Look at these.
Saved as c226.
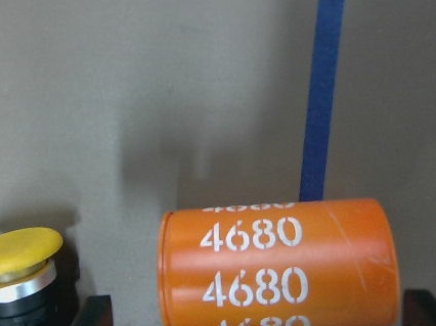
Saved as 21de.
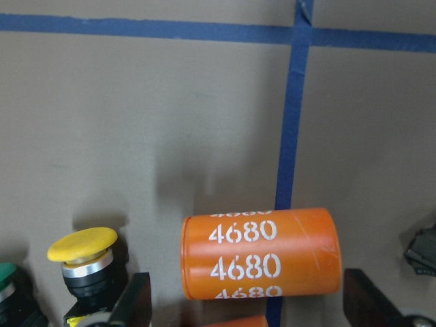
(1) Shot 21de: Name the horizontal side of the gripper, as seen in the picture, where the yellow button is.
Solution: left
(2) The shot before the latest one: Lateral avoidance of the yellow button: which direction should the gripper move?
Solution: right
